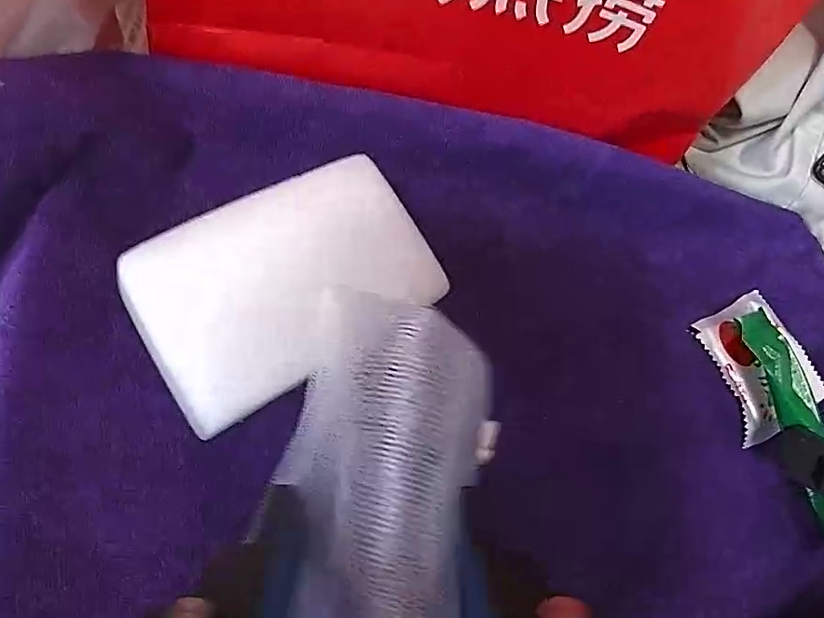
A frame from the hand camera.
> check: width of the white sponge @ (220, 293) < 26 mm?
nope
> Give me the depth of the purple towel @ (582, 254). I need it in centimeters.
21.1 cm
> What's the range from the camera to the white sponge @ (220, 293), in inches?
5.3 in
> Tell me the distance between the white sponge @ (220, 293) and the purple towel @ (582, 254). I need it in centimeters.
14.3 cm
